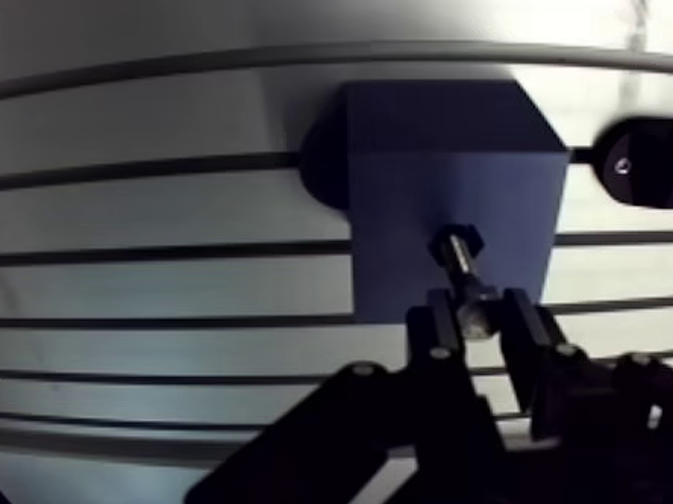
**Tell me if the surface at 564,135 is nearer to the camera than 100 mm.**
Nope.

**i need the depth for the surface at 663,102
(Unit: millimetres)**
The depth is 238 mm.

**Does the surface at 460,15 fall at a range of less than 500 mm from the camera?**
Yep.

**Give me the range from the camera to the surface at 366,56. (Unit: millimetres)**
It's 236 mm away.

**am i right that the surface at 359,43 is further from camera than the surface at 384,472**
Nope.

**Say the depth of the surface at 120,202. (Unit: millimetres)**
Estimated at 277 mm.

